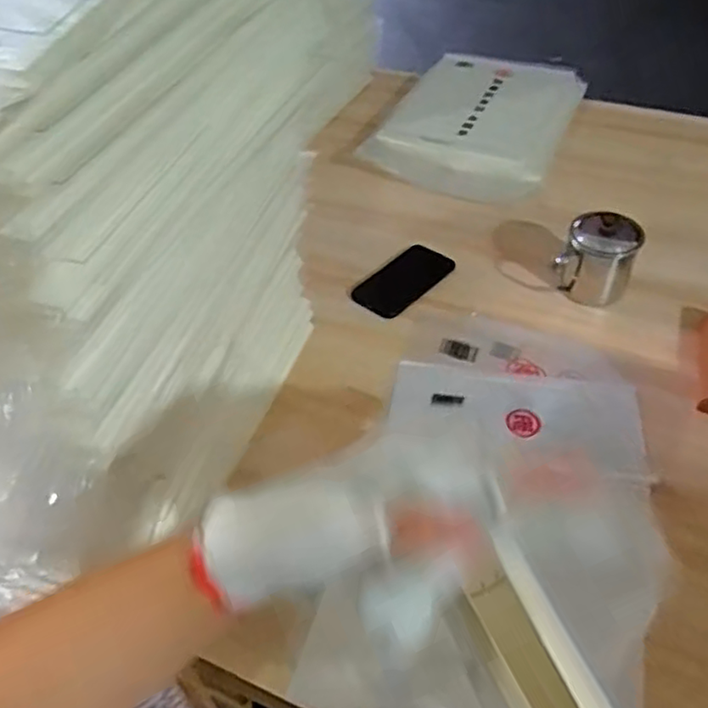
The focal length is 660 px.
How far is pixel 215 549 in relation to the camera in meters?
0.294

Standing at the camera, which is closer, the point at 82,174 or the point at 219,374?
the point at 82,174

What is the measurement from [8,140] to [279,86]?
289 mm

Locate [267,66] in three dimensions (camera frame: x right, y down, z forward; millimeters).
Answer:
(-61, -205, 469)

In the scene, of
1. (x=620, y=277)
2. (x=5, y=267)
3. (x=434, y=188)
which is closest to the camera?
(x=5, y=267)

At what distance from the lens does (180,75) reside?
0.351m

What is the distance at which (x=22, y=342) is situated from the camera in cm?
30.2

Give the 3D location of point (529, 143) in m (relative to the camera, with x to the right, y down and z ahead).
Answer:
(0.294, -0.353, 1.104)

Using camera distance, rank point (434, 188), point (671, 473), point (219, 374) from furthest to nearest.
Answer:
point (434, 188) > point (671, 473) > point (219, 374)

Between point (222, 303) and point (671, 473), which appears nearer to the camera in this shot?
point (222, 303)

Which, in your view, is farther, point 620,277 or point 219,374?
point 620,277

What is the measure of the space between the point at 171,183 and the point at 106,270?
0.237ft

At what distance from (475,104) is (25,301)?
1.044 m

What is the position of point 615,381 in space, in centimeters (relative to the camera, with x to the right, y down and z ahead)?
(30.7, 3.2, 77.1)

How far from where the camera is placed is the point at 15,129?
9.69 inches

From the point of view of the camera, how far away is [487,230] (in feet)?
3.222

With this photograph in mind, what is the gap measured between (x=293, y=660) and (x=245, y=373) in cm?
27.1

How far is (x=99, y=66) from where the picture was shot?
10.85 inches

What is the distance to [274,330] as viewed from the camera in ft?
2.379

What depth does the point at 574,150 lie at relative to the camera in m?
1.104

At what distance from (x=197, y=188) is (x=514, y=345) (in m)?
0.515

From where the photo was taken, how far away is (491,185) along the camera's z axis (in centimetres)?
103.9

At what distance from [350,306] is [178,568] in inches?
23.39
